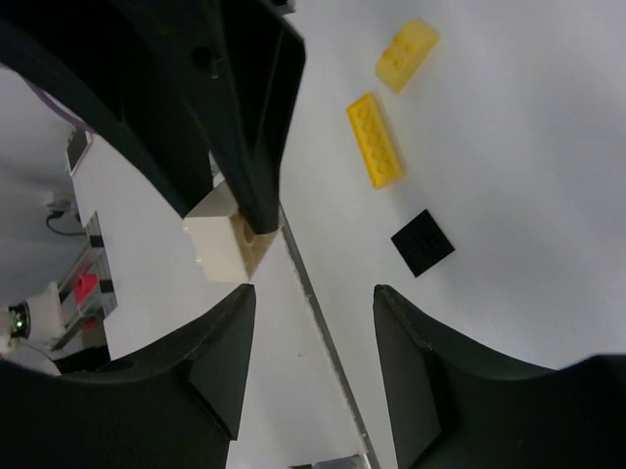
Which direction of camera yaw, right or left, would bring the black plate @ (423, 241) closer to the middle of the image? right
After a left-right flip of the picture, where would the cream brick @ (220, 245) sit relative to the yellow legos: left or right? right
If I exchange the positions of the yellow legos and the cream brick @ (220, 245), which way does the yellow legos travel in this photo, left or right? left
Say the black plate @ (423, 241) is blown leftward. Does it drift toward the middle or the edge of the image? the middle
